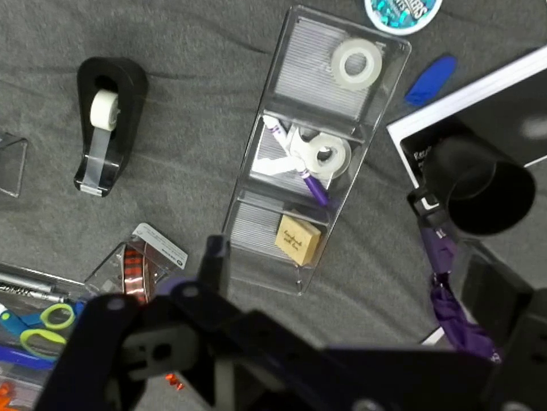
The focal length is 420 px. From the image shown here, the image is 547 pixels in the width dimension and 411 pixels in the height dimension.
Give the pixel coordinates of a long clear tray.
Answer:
(301, 68)

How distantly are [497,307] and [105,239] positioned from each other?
563 mm

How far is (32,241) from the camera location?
607mm

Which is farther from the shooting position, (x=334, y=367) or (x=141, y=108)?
(x=141, y=108)

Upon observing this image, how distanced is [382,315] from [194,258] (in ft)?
0.976

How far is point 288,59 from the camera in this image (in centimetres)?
47.4

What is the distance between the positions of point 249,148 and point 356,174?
136mm

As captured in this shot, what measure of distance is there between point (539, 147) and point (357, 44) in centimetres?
25.4

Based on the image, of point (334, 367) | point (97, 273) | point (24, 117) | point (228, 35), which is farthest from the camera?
point (97, 273)

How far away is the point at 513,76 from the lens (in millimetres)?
468

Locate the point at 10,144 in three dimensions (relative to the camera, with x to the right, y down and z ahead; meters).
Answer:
(-0.328, -0.076, 0.516)

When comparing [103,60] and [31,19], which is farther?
[31,19]

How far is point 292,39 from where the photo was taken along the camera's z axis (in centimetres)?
46.4

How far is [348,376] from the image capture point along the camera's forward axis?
0.248 ft

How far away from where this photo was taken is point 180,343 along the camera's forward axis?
0.113m

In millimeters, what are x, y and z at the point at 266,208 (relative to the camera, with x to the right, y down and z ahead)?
(-9, 3, 559)

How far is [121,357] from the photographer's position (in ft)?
0.303

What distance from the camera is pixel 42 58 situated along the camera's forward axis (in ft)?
1.595
